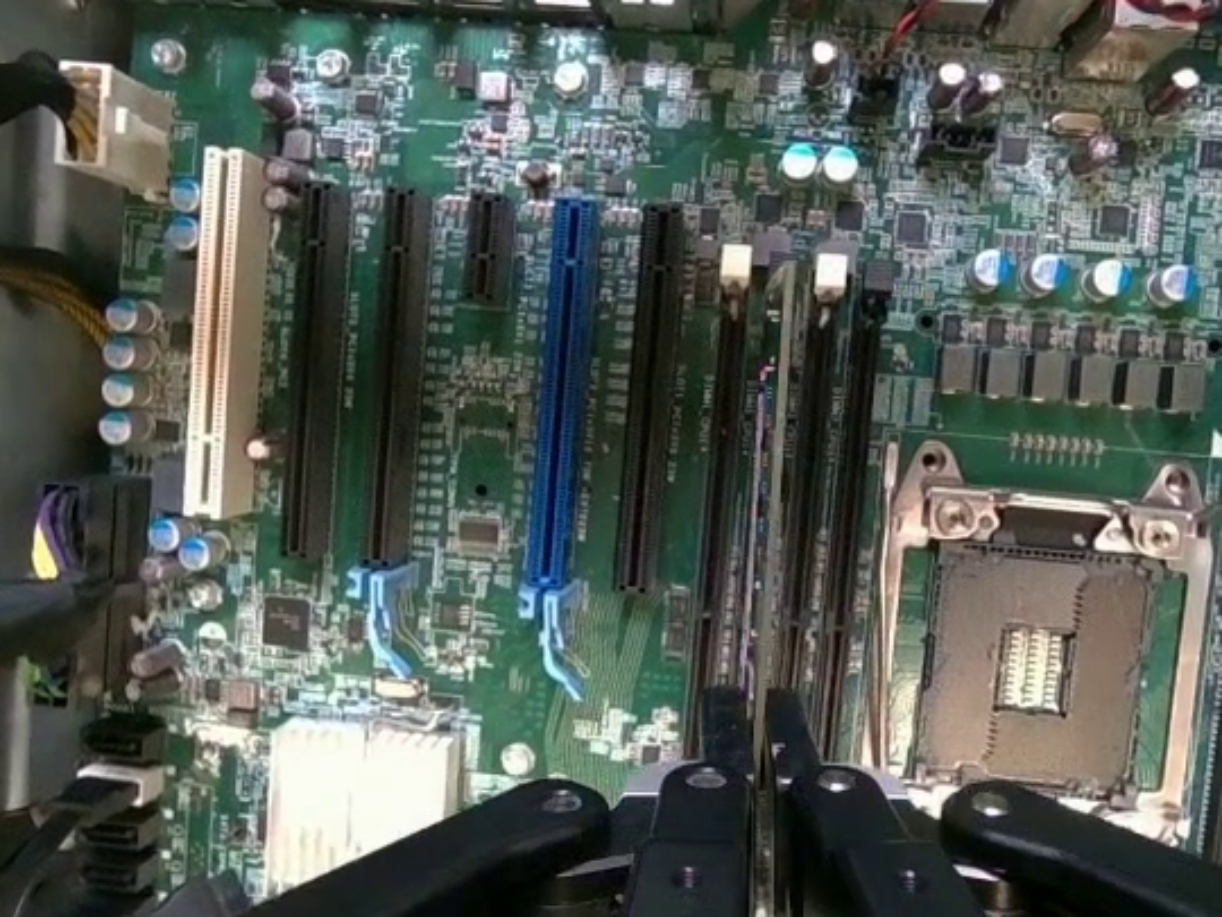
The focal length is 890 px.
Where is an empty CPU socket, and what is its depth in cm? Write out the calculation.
Pixel: (1046, 632)
Edge pixels: (930, 654), (1137, 678)
Size in the image = sqrt((1137 - 930)^2 + (678 - 654)^2) = 208 px
Physical size ≈ 4.8 cm
Distance = focal length * physical size / size in the image = 890 * 4.8 / 208 = 20.5 cm
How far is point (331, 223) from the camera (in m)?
0.207
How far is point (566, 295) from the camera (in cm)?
20.4
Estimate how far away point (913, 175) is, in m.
0.207
